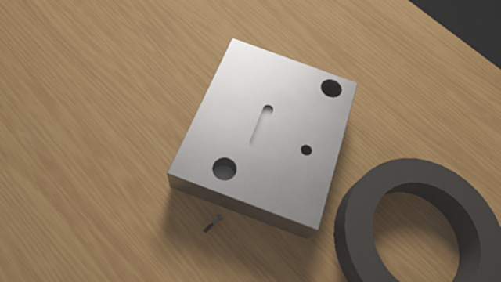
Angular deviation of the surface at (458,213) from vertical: 0°
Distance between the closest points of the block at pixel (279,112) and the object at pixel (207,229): 0.006 metres
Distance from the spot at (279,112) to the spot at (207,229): 0.098 metres
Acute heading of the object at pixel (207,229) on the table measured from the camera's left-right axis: 46°
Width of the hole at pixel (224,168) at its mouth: 0.017 metres
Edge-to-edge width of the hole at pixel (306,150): 0.009 metres
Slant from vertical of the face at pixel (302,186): 90°
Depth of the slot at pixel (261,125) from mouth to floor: 0.003 metres
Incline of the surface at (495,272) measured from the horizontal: 0°
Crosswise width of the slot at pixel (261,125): 0.008 metres
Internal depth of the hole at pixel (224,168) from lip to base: 0.015 metres
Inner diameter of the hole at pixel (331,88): 0.017 metres
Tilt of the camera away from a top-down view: 26°
